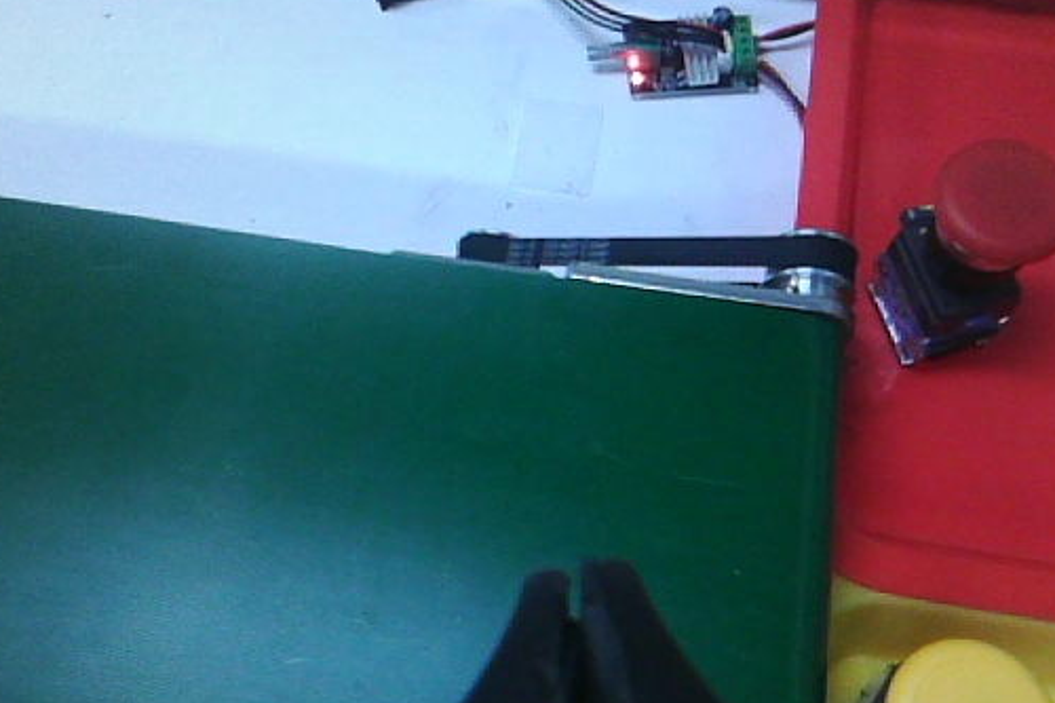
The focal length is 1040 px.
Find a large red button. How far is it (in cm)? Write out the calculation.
Location: (1005, 201)
Edges: (1005, 140), (1005, 269)
Size in pixels = 269 − 140 = 129 px
Real size ≈ 3.7 cm
Depth = focal length × real size / size in pixels = 1040 × 3.7 / 129 = 29.8 cm
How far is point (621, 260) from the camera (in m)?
0.298
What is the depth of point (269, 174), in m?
0.384
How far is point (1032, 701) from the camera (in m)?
0.231
